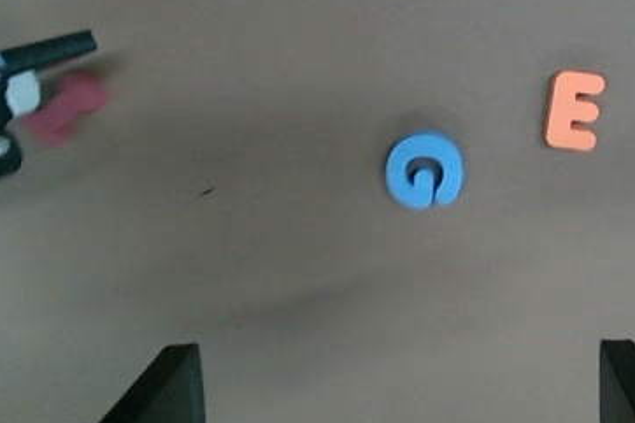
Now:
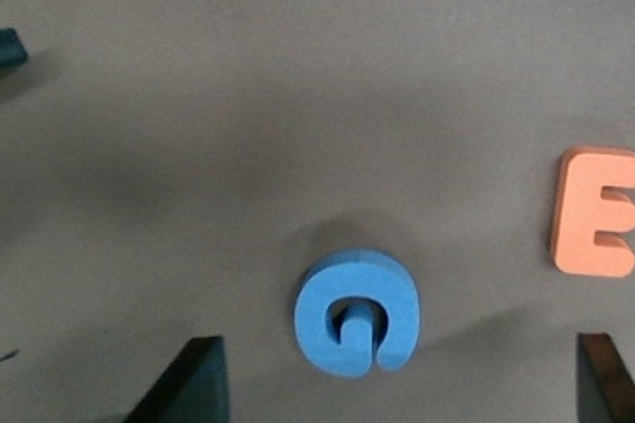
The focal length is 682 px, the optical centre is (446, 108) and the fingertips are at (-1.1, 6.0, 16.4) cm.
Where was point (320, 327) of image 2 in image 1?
[401, 176]
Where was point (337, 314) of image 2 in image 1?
[412, 169]
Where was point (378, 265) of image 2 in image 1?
[438, 138]
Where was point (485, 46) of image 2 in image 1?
[507, 6]
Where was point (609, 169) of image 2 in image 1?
[580, 82]
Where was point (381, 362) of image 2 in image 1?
[438, 198]
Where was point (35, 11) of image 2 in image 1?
out of view
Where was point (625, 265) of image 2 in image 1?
[589, 143]
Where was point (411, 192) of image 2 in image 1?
[458, 95]
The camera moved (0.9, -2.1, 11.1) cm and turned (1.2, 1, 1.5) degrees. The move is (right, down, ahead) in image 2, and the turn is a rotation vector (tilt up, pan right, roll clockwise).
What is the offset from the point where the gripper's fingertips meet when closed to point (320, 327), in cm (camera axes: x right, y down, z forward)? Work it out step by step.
In image 1: (401, 176)
Lens distortion: small
With the camera's turn undone = (401, 176) rotated by (-1.2, -1, -1.5) degrees = (391, 192)
Disparity in y = 192 − 327 = -135 px
Pixels from centre = 192 − 108 = 84 px
Depth = (focal length × move down − pixels from centre × move ahead) / disparity = (682 × (-2.1) − 84 × 11.1) / (-135) = (-1432.2 − 932.4) / (-135) = -2364.6 / (-135) = 17.5 cm
Right of the camera = (x − centre x) × depth / focal length = (320 − 446) × 17.5 / 682 = -3.2 cm
Down from the camera = (y − centre y) × depth / focal length = (327 − 108) × 17.5 / 682 = 5.6 cm
From the fingertips = (right, down, depth) − fingertips = (-3.2, 5.6, 17.5) − (-1.1, 6.0, 16.4) = (-2.1, -0.4, 1.1) cm
Between the fingers? maybe
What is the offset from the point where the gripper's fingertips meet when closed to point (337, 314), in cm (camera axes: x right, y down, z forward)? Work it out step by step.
In image 1: (412, 169)
Lens distortion: small
With the camera's turn undone = (412, 169) rotated by (-1.2, -1, -1.5) degrees = (402, 185)
Disparity in y = 185 − 314 = -129 px
Pixels from centre = 185 − 108 = 77 px
Depth = (focal length × move down − pixels from centre × move ahead) / disparity = (682 × (-2.1) − 77 × 11.1) / (-129) = (-1432.2 − 854.7) / (-129) = -2286.9 / (-129) = 17.7 cm
Right of the camera = (x − centre x) × depth / focal length = (337 − 446) × 17.7 / 682 = -2.8 cm
Down from the camera = (y − centre y) × depth / focal length = (314 − 108) × 17.7 / 682 = 5.3 cm
From the fingertips = (right, down, depth) − fingertips = (-2.8, 5.3, 17.7) − (-1.1, 6.0, 16.4) = (-1.7, -0.7, 1.3) cm
Between the fingers? maybe
